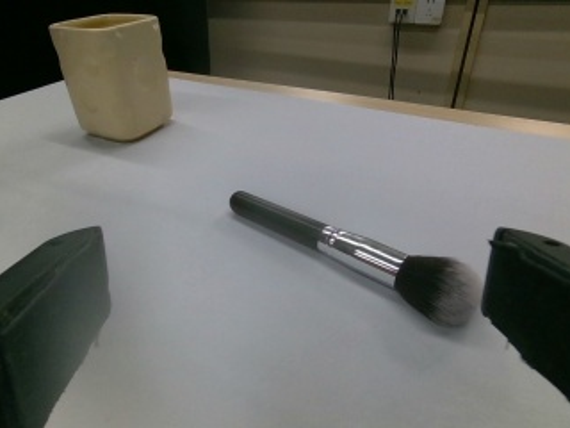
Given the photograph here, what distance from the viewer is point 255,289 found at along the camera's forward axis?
217 millimetres

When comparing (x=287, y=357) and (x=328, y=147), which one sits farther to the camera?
(x=328, y=147)

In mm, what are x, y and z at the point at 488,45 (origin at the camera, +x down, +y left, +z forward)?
(-550, -664, 1301)

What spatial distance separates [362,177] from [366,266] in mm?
117

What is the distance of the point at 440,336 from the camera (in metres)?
0.19

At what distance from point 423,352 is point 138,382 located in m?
0.13

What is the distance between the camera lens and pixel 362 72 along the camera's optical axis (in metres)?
1.49

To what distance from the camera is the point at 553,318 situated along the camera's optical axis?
7.5cm

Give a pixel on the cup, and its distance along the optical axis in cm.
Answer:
[114,75], 34.3 cm

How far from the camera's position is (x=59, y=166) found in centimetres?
34.5

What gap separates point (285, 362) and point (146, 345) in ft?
0.23

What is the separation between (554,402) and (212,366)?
0.14 m

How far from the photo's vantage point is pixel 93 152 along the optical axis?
0.37 meters

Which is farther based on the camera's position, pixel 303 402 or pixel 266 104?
pixel 266 104

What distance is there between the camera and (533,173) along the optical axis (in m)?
0.32

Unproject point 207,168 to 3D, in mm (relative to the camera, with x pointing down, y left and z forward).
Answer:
(-40, 69, 338)

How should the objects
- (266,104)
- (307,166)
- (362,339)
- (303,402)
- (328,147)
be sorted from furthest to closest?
(266,104) → (328,147) → (307,166) → (362,339) → (303,402)

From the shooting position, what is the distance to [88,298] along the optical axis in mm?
74
